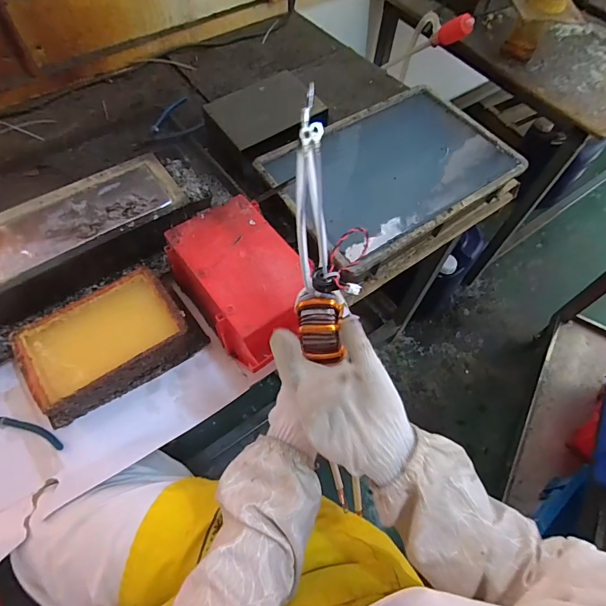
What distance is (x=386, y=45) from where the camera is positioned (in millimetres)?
1353

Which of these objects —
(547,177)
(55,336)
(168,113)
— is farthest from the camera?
(547,177)

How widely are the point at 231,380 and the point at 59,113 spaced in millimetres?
735

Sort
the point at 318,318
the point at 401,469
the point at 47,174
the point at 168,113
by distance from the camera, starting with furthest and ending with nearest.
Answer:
1. the point at 168,113
2. the point at 47,174
3. the point at 318,318
4. the point at 401,469

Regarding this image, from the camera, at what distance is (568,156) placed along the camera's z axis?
105.0 cm

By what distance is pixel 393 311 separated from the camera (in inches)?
52.62

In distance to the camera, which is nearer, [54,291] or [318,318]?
[318,318]

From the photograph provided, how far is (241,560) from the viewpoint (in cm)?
33.9

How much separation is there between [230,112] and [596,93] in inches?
37.49

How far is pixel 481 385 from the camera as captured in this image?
1421mm

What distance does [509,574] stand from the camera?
330mm

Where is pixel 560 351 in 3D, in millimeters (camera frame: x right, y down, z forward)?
(889, 169, 1369)

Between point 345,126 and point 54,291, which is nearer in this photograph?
point 54,291

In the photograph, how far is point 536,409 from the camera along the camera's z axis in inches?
47.59

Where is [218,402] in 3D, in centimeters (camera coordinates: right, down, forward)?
(-11.9, 14.1, 55.8)

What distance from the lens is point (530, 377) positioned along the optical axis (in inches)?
54.80

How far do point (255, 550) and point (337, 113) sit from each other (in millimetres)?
881

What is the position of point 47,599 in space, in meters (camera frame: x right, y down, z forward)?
(-0.286, 0.332, 0.443)

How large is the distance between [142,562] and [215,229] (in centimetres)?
41.3

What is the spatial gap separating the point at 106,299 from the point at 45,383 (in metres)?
0.133

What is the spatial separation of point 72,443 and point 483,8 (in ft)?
4.768

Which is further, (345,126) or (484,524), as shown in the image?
(345,126)

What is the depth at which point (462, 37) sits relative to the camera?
1.051 m
